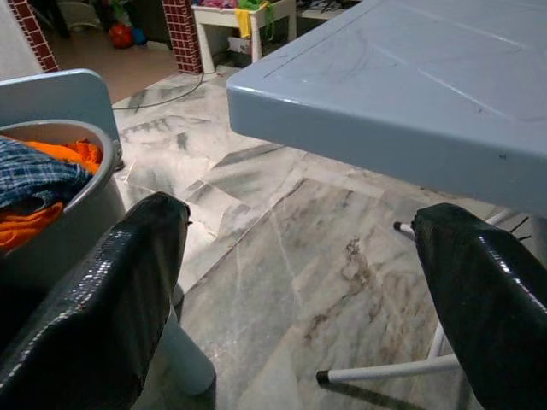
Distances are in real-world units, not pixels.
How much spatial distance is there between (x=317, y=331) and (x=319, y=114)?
2.391 ft

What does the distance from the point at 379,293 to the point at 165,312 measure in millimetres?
937

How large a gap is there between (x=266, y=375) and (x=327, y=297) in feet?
0.828

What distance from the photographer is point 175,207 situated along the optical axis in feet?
0.301

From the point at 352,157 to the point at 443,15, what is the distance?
306 millimetres

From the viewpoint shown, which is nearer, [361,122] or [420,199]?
[361,122]

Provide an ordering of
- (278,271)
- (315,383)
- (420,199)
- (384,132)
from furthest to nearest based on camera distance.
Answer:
1. (420,199)
2. (278,271)
3. (315,383)
4. (384,132)

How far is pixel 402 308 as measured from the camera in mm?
906

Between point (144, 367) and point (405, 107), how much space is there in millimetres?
237

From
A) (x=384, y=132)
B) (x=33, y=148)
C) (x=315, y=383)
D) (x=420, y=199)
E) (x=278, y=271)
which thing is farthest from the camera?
(x=420, y=199)

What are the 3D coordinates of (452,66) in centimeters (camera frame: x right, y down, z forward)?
(15.9, -12.0, 30.6)

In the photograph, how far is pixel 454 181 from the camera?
0.228 meters

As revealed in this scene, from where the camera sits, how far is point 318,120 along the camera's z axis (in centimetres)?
26.0

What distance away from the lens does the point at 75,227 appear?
0.400 m

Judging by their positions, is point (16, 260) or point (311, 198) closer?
point (16, 260)

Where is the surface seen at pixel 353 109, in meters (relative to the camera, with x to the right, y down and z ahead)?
(0.058, -0.066, 0.248)

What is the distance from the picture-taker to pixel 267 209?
121.1 centimetres

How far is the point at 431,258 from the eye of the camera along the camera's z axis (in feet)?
0.302

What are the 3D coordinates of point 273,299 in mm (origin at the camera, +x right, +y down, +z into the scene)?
(6, 261, 944)

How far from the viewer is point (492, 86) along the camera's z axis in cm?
26.9

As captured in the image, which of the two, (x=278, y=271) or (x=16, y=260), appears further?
(x=278, y=271)

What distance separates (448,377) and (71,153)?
0.887 m

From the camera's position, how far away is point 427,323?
87.6cm
